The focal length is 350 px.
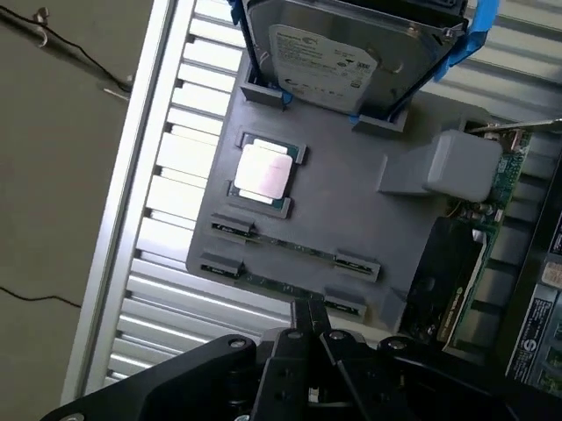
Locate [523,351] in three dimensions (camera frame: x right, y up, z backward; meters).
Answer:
(0.208, -0.117, -0.292)

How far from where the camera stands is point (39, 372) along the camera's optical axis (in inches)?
52.77

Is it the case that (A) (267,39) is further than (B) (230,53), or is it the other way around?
(B) (230,53)

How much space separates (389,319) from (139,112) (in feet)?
0.920

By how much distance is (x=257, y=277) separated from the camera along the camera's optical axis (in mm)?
300

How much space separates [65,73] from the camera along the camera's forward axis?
4.083 feet

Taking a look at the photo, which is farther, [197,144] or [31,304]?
[31,304]

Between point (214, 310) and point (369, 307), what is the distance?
5.51 inches

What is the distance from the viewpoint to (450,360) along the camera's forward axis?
0.095m

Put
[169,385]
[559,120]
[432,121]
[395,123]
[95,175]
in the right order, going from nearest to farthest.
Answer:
[169,385] → [559,120] → [395,123] → [432,121] → [95,175]

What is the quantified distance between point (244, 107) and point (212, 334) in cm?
20.9

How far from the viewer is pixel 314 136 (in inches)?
11.65

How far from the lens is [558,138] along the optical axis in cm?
29.4

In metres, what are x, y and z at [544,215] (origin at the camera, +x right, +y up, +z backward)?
(0.220, -0.001, -0.283)

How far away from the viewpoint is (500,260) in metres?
0.306

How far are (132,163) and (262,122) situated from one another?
12.4cm

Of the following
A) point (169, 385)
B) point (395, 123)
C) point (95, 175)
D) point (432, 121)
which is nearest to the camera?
point (169, 385)

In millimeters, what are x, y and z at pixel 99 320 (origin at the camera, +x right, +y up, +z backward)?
(-173, -102, -329)

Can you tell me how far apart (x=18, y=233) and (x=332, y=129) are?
1.463m

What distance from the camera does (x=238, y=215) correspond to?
302 mm

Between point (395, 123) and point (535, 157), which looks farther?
point (535, 157)

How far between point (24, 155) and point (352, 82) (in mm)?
1470

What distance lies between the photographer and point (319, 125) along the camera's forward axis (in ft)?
0.968
